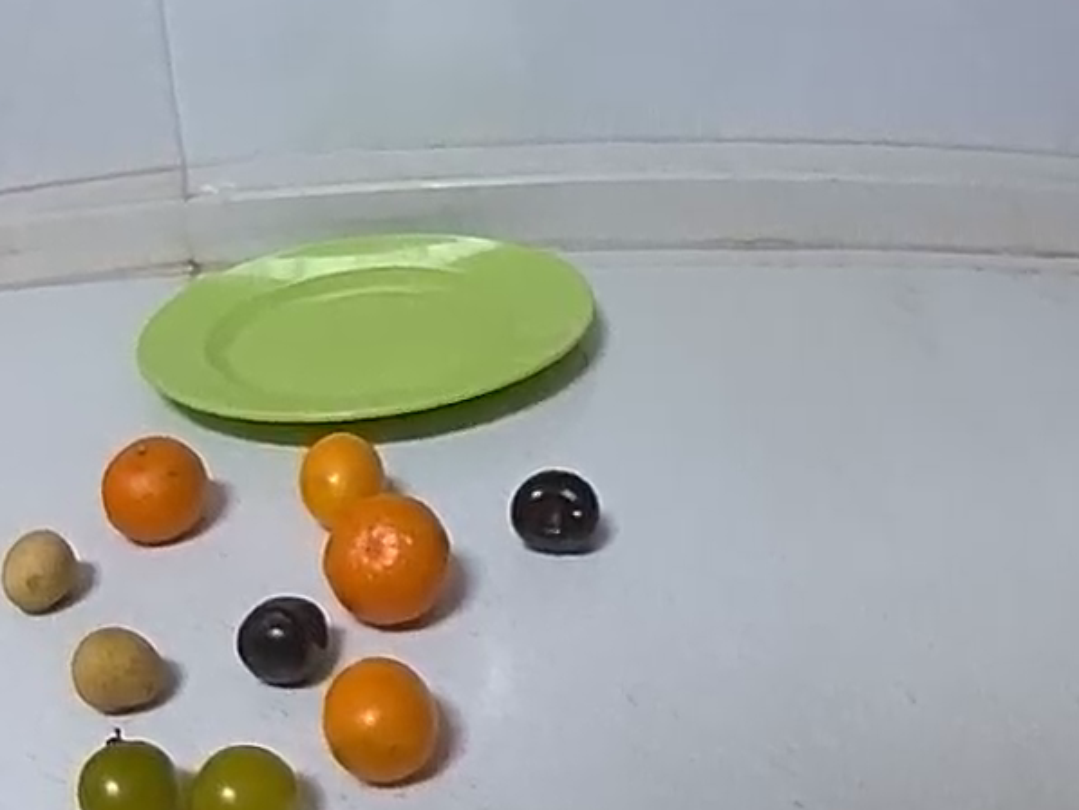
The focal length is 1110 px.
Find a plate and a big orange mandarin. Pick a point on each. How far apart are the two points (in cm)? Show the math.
Plate: at (365, 349), depth ~ 52.3 cm
Big orange mandarin: at (384, 561), depth ~ 33.4 cm
Offset in the image plane ~ 9.6 cm
Depth offset = 52.3 - 33.4 = 18.9 cm
Distance = sqrt(offset in the image plane**2 + depth offset**2) = sqrt(9.6**2 + 18.9**2) = 21.2 cm
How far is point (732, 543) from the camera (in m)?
0.38
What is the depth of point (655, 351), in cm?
51.6
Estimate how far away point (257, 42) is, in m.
0.59
